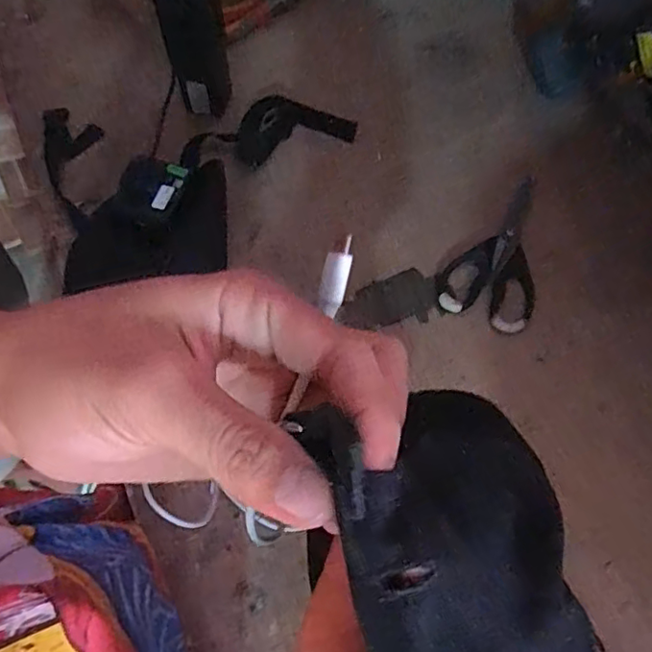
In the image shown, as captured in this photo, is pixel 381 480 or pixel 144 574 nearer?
pixel 381 480

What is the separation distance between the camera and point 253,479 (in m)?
0.156

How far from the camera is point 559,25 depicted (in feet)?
2.443

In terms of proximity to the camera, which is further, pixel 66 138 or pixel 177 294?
pixel 66 138

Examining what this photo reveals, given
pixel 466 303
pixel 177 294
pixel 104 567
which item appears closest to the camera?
pixel 177 294

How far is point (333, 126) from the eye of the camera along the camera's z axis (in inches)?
29.15

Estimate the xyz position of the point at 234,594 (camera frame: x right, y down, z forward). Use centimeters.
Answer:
(-7.8, 23.1, 49.7)

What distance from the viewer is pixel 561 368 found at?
0.594 m

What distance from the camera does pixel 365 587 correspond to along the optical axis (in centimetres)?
13.9

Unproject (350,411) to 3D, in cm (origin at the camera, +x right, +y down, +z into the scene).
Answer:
(0.7, 2.3, 15.7)

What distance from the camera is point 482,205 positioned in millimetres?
687

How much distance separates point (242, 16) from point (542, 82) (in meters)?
0.422

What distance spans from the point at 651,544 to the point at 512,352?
0.700ft

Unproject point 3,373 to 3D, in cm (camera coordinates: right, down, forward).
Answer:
(-9.7, 1.4, 17.5)

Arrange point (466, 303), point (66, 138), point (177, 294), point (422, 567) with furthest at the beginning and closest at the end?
1. point (66, 138)
2. point (466, 303)
3. point (177, 294)
4. point (422, 567)

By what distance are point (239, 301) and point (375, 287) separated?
46.6cm

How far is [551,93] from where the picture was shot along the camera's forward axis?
0.737 metres

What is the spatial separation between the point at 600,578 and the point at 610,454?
4.56 inches

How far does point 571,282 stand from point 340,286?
1.701 ft

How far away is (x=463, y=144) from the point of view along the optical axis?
2.410 feet

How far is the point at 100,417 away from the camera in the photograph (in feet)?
0.521

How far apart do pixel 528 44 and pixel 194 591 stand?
0.765 metres

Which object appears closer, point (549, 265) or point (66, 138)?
point (549, 265)
